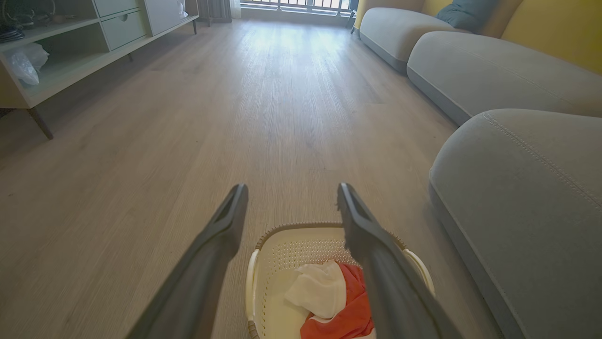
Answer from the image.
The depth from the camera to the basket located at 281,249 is 480mm.
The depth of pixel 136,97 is 1165mm.
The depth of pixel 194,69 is 1515mm.
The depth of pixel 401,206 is 730mm.
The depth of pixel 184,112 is 1080mm.
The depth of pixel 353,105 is 1271mm.
